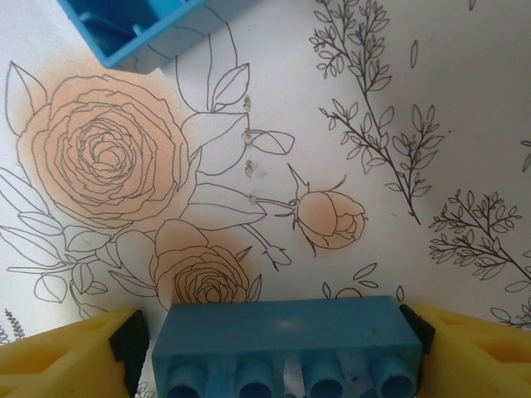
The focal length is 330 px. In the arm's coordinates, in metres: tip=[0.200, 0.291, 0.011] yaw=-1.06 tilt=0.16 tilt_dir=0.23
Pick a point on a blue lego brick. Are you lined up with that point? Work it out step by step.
Blue lego brick: pixel (282, 332)
Spot straight below the gripper: (272, 322)
Gap right in the picture ≈ 0.002 m
Gap up in the picture ≈ 0.006 m (measured parallel to the ground, though from here the point appears below the landing spot)
Picture right, in the arm's axes = (cos(yaw), sin(yaw)) = (cos(-1.06), sin(-1.06)) = (0.489, -0.872)
Picture up, in the arm's axes = (-sin(yaw), cos(yaw)) = (0.872, 0.489)
Move = gap right · picture right + gap up · picture up = 0.002 · (0.489, -0.872) + 0.006 · (0.872, 0.489) = (0.006, 0.001) m
Goal = tip + move = (0.200, 0.291) + (0.006, 0.001) = (0.206, 0.292) m
Distance to move = √(0.006² + 0.001²) = 0.006 m
Lined up (within 0.02 m)? 0.006 < 0.02, so yes
